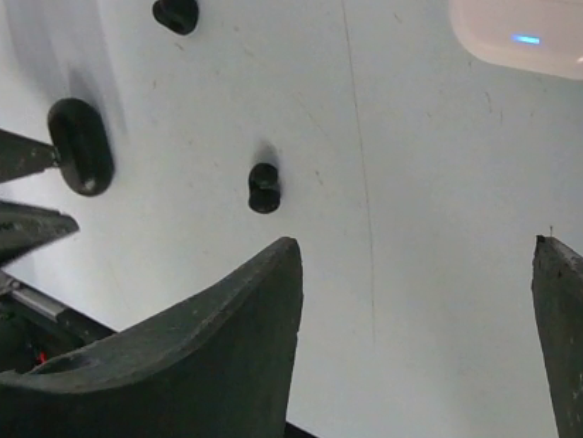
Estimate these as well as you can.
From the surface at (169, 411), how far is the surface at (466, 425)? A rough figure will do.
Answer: 0.27 m
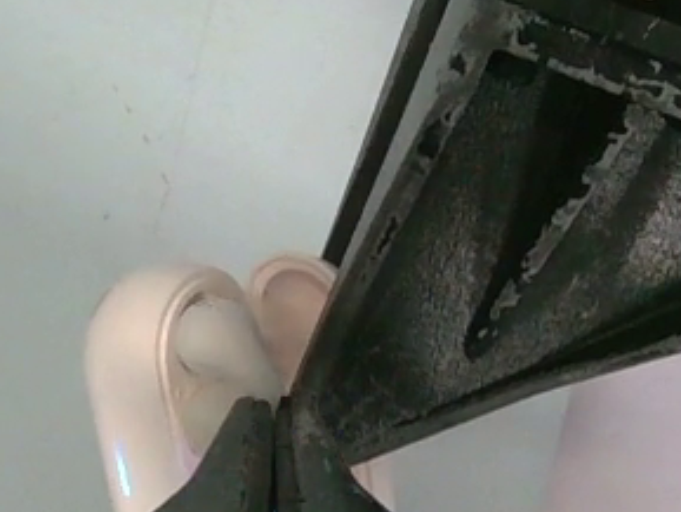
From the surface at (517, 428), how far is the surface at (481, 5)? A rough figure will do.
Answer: 0.59 m
